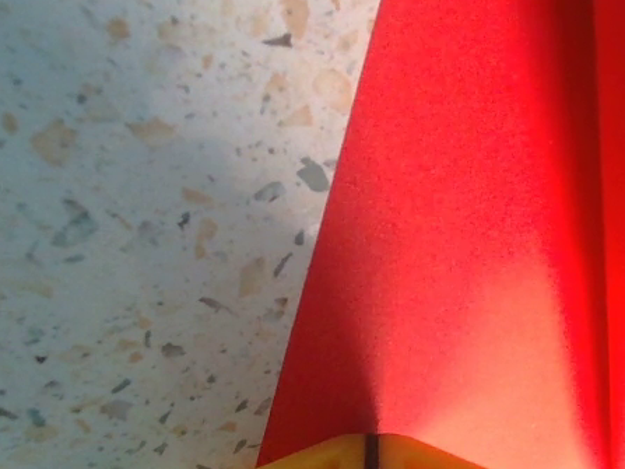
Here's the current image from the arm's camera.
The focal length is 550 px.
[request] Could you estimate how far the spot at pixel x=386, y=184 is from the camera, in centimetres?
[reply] 7.2 centimetres
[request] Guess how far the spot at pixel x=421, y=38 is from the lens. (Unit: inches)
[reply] 2.6 inches
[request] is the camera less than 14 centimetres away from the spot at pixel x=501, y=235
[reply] yep
